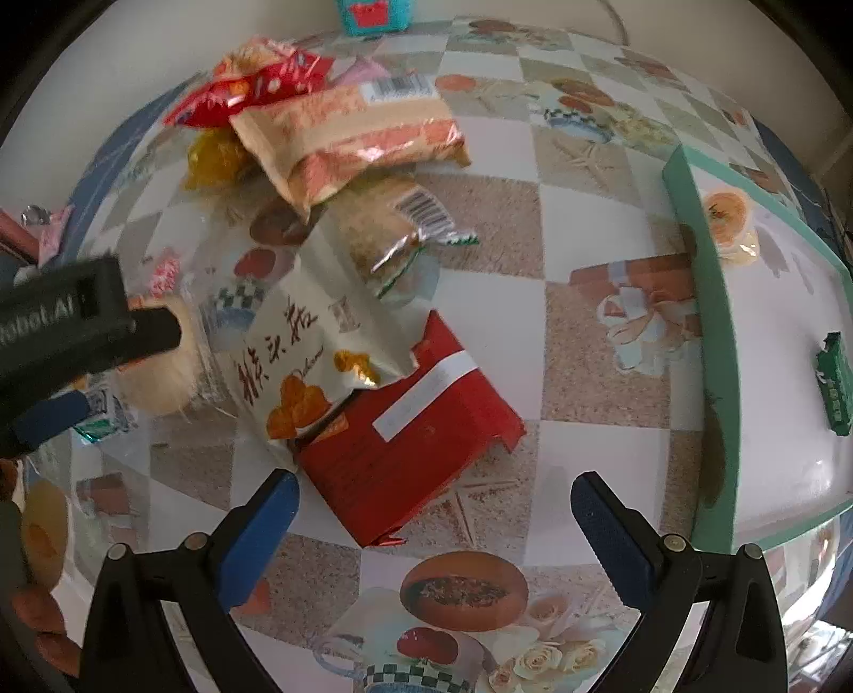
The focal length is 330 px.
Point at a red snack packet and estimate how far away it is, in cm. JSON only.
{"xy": [404, 438], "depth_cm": 10.2}
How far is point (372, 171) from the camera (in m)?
0.131
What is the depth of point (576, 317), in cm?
13.3
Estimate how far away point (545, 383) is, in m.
0.128
